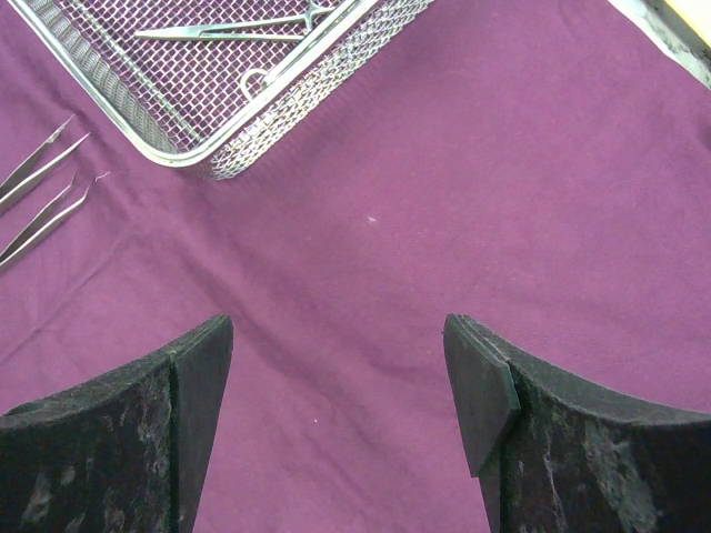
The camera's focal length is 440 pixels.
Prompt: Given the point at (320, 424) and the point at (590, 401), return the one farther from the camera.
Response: The point at (320, 424).

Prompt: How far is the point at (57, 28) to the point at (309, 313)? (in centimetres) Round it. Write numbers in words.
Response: Twenty-two centimetres.

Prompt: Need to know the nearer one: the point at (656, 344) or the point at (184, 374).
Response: The point at (184, 374).

